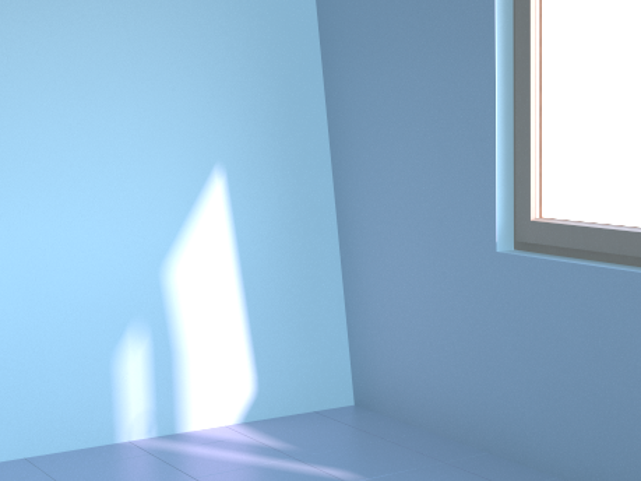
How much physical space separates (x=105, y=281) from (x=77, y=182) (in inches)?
14.6

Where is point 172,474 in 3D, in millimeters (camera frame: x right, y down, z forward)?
(-498, 788, 4147)

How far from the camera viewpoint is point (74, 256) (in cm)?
445

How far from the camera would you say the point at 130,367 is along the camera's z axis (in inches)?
179

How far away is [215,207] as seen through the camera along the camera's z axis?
15.6 ft

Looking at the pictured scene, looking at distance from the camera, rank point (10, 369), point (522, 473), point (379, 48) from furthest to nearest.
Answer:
point (379, 48), point (10, 369), point (522, 473)

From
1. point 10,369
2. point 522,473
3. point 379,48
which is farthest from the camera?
point 379,48

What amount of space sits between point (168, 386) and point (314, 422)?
1.92 feet

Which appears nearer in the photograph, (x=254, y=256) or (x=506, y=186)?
(x=506, y=186)

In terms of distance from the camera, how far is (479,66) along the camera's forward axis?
4172 mm

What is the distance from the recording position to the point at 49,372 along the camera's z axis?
174 inches

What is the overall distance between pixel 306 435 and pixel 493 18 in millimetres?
1654

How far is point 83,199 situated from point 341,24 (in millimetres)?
1234

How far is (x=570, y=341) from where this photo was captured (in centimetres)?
389

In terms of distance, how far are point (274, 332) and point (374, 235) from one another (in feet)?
1.80

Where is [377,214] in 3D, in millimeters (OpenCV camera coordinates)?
(220, -98, 4767)

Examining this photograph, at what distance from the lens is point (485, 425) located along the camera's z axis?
169 inches

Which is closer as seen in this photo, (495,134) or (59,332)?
(495,134)

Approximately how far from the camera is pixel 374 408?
489cm

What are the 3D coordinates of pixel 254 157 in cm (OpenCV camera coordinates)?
(-26, -32, 485)

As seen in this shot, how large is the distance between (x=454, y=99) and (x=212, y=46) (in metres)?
1.03

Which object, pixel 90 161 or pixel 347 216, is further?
pixel 347 216

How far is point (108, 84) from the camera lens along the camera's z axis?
4.55m
